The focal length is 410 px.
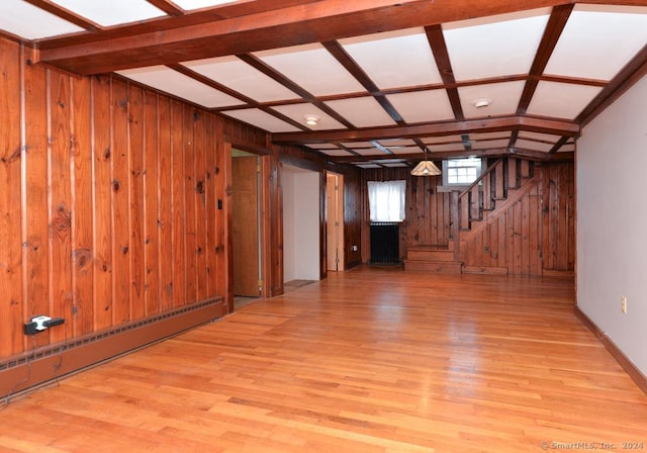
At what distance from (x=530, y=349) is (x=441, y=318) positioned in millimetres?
1191

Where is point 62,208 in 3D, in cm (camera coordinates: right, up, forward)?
(-188, 13, 296)

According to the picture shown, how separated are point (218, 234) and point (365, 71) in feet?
8.23

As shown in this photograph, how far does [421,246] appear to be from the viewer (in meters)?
9.38

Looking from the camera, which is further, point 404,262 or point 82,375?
point 404,262

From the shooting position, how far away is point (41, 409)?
2.48 metres

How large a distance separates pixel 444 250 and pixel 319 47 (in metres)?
6.57

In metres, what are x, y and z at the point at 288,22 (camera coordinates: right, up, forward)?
(-0.18, 1.04, 2.10)

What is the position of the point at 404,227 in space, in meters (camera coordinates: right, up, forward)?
(1.92, -0.01, 9.68)

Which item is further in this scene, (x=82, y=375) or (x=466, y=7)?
(x=82, y=375)

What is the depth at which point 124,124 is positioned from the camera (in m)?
3.46

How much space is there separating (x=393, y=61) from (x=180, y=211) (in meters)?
2.48

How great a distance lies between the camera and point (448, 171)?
29.6ft

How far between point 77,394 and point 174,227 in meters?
1.75

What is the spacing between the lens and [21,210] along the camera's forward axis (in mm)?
2699

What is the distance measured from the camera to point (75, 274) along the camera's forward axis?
3.05 meters

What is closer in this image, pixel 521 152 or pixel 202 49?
pixel 202 49

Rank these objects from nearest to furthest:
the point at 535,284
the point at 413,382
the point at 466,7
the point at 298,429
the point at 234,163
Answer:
the point at 466,7 → the point at 298,429 → the point at 413,382 → the point at 234,163 → the point at 535,284

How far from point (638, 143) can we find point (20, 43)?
4223 mm

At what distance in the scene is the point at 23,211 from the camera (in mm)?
2707

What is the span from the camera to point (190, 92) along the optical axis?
375cm

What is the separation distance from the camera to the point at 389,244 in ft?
32.1

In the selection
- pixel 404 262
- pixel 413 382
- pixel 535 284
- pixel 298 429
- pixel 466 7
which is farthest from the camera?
pixel 404 262
